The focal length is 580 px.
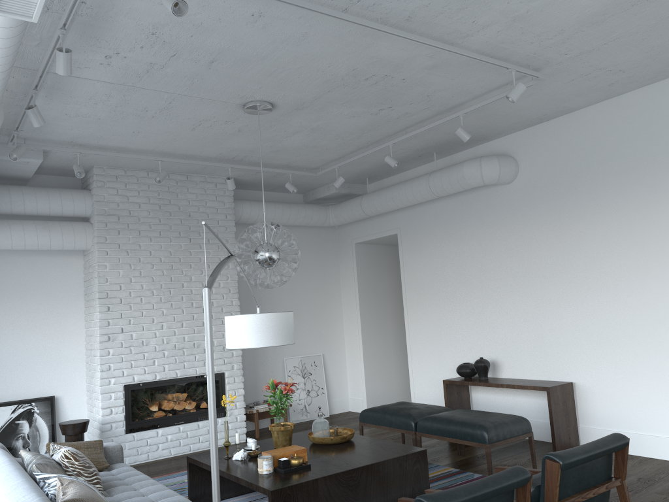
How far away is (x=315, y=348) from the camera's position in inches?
328

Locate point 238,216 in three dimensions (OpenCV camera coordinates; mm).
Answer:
(-1230, -438, 7394)

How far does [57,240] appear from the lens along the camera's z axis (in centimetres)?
611

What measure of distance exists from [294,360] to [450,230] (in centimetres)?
286

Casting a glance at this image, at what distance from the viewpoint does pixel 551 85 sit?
4913 mm

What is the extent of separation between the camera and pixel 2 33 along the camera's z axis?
2.50 metres

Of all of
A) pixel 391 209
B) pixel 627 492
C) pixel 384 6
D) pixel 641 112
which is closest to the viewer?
pixel 627 492

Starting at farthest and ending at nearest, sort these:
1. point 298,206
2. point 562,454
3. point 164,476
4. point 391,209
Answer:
1. point 298,206
2. point 391,209
3. point 164,476
4. point 562,454

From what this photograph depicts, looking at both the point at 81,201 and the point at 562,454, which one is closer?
the point at 562,454

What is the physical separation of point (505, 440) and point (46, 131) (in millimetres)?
4760

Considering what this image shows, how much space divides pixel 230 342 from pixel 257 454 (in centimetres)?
130

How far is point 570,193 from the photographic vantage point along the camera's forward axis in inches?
223

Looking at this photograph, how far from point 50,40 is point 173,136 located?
201 centimetres

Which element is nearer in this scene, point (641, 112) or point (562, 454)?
point (562, 454)

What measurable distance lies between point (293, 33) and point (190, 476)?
3.38 metres

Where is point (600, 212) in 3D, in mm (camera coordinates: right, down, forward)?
(2492, -358, 5424)

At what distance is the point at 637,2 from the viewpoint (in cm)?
362

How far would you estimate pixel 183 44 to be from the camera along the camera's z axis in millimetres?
3734

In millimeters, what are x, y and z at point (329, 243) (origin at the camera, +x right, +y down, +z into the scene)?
(-74, -113, 8733)

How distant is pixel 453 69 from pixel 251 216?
3764mm

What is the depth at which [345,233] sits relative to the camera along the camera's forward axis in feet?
28.5

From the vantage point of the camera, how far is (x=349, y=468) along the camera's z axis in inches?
152

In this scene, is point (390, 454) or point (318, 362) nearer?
point (390, 454)
